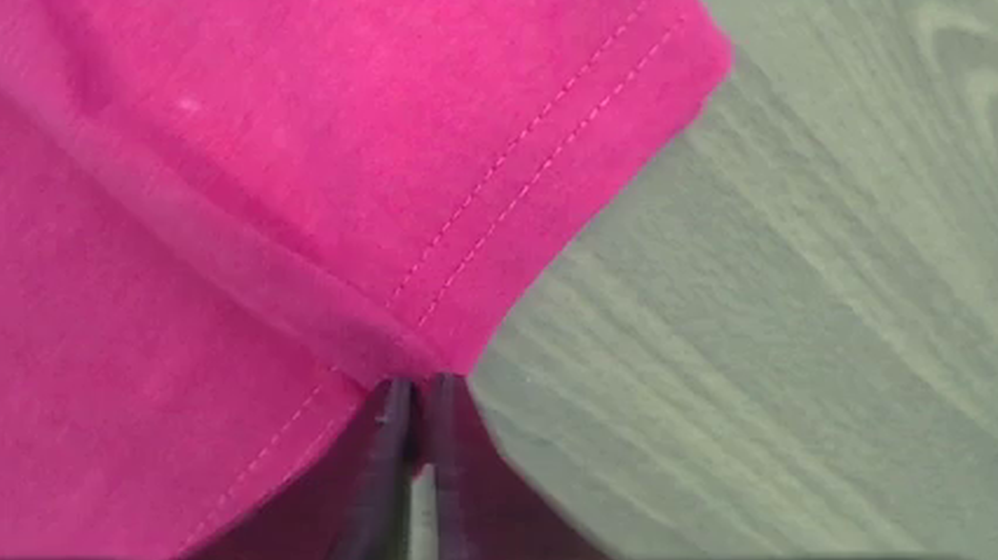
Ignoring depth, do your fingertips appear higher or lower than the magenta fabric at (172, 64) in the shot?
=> Lower
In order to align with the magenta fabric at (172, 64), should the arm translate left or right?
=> Left
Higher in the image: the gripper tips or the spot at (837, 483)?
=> The gripper tips
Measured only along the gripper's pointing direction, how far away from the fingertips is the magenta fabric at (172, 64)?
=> 4.8 cm
